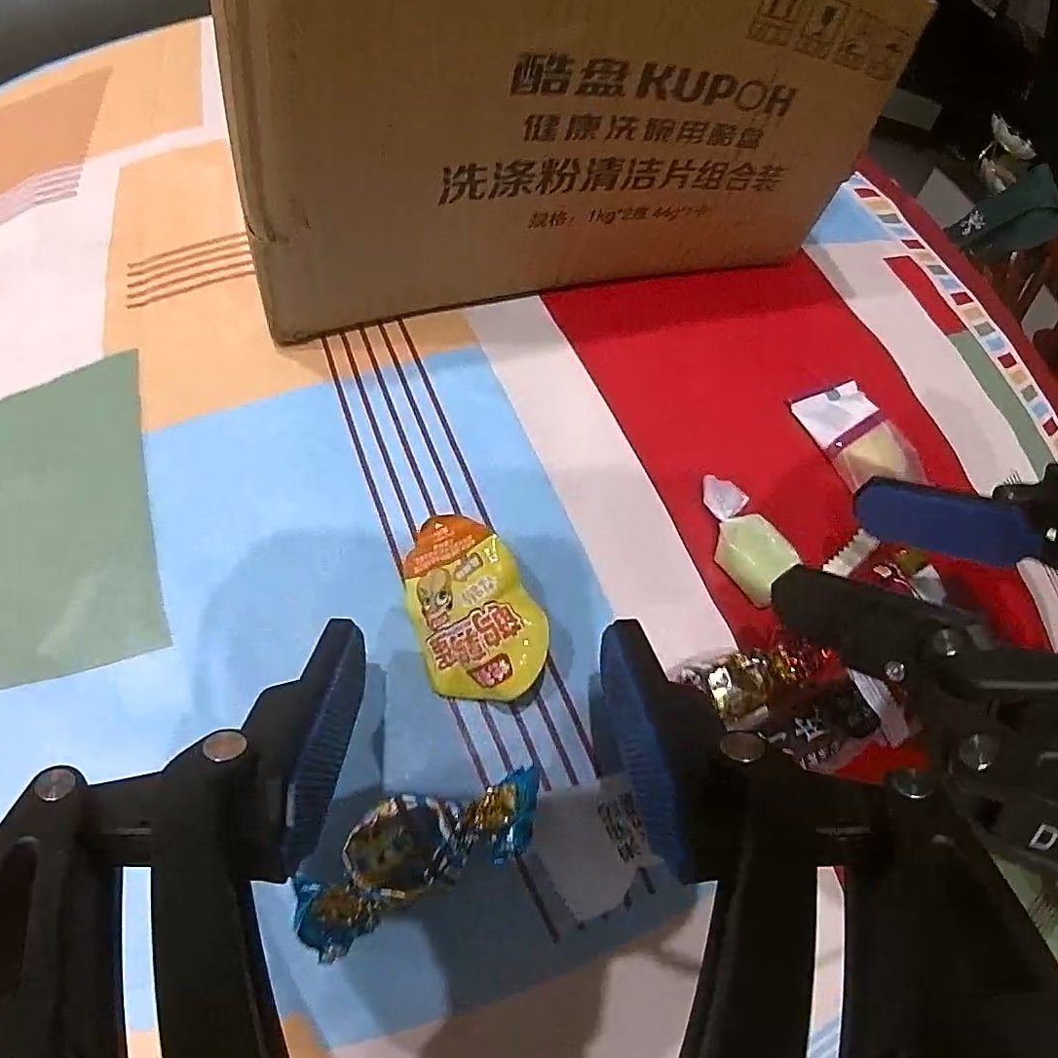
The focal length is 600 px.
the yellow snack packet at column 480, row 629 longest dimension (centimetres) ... 5
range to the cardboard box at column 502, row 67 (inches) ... 5
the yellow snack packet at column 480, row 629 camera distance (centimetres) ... 13
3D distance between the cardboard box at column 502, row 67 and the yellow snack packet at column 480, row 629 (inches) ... 5
